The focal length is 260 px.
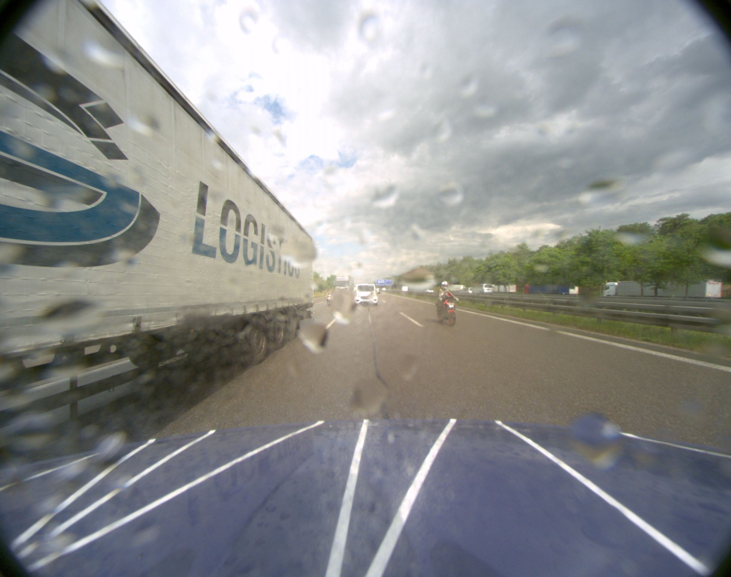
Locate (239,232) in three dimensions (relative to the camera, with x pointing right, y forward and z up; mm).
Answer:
(-2256, 4554, 1035)

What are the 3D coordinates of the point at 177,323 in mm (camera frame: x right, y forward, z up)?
(-2227, 3013, -381)

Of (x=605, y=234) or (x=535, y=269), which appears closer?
(x=605, y=234)

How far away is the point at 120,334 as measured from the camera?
230 cm

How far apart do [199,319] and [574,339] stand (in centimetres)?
935

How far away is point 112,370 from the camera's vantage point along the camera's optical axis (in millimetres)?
2341

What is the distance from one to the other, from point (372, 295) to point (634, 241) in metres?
36.8

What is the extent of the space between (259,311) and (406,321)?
8.04m

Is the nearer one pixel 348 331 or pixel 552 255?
pixel 348 331

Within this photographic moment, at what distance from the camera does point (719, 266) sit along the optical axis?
2676cm

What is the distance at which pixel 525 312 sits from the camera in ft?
40.4

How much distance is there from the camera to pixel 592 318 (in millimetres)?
8362

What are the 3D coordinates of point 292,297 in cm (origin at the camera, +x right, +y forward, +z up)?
(-224, 767, -19)

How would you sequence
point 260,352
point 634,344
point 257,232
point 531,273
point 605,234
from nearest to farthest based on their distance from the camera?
1. point 257,232
2. point 260,352
3. point 634,344
4. point 605,234
5. point 531,273

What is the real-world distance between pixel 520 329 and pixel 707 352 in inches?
171

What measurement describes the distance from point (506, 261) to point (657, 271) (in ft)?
120

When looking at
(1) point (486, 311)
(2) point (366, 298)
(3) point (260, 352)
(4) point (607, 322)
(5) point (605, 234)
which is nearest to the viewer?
(3) point (260, 352)

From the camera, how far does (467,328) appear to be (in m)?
9.87

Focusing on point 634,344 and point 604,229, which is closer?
point 634,344

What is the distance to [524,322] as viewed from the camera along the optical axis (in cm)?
1101

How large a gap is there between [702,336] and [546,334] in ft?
10.3

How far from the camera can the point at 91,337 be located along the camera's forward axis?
2.06 meters

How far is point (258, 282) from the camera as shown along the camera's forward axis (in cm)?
528
